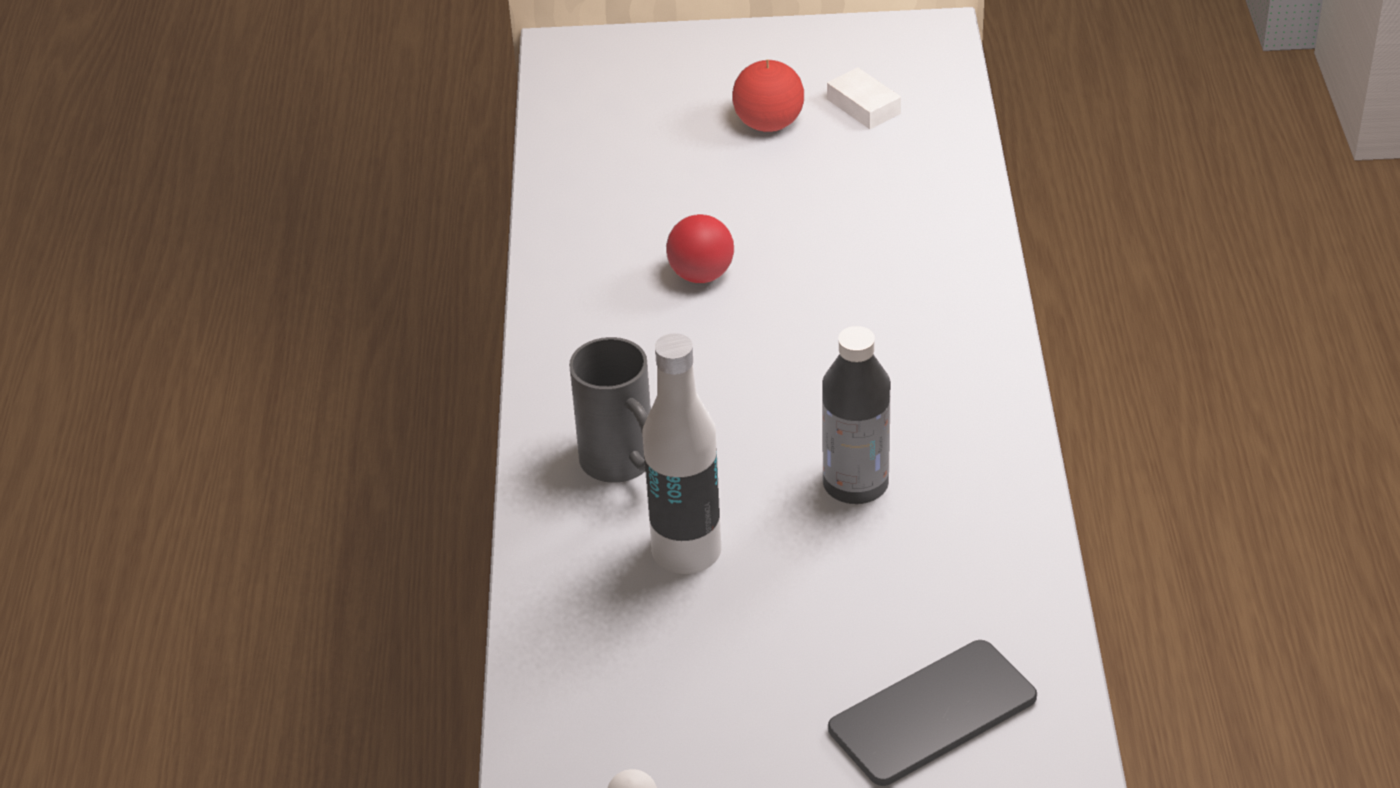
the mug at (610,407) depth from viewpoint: 2.05 metres
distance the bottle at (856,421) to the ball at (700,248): 0.32 metres
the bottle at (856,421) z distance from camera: 2.01 metres
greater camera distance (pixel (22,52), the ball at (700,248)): Pixel (22,52)
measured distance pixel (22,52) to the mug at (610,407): 2.27 metres
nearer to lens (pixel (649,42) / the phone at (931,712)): The phone at (931,712)
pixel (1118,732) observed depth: 2.83 metres
